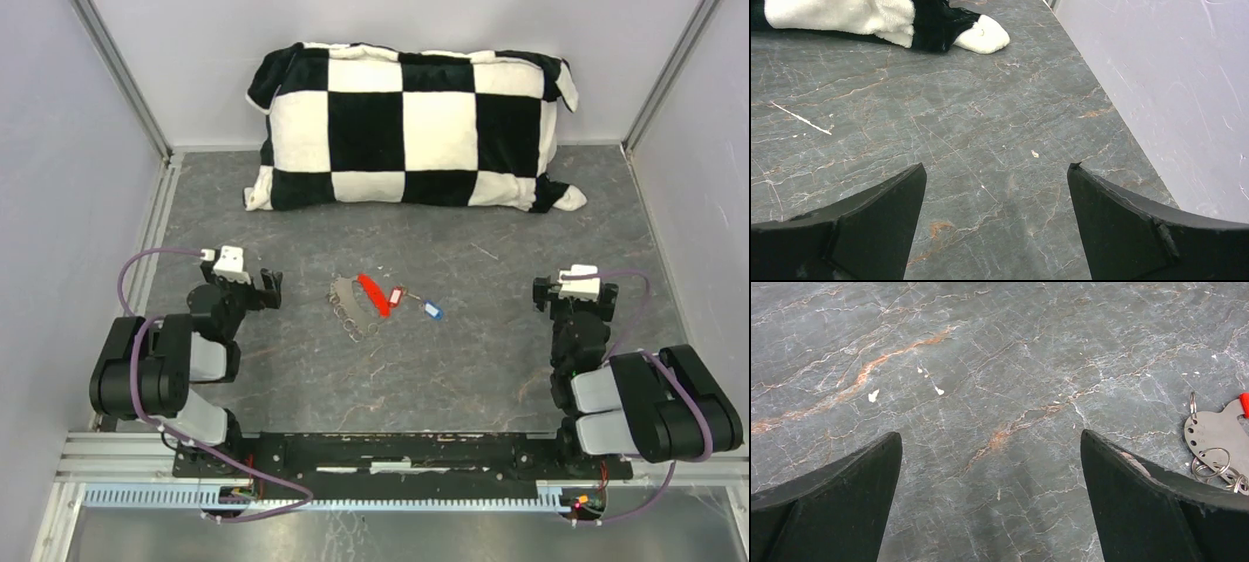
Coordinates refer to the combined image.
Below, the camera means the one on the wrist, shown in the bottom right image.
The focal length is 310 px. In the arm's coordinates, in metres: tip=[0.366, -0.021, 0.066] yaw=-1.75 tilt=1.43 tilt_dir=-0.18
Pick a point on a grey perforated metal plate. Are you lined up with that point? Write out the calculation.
Grey perforated metal plate: at (1230, 445)
Spot straight below the gripper: (990, 475)
Offset right in the picture ≈ 0.167 m
Offset up in the picture ≈ 0.020 m
Picture right, in the arm's axes = (cos(yaw), sin(yaw)) = (cos(-1.75), sin(-1.75)) = (-0.178, -0.984)
Picture up, in the arm's axes = (-sin(yaw), cos(yaw)) = (0.984, -0.178)
Move = offset right × picture right + offset up × picture up = 0.167 × (-0.178, -0.984) + 0.020 × (0.984, -0.178) = (-0.010, -0.168) m
New position = tip + move = (0.366, -0.021) + (-0.010, -0.168) = (0.356, -0.189) m
Distance to move = √((-0.010)² + (-0.168)²) = 0.168 m
Lined up (within 0.02 m)? 0.168 ≥ 0.02, so no
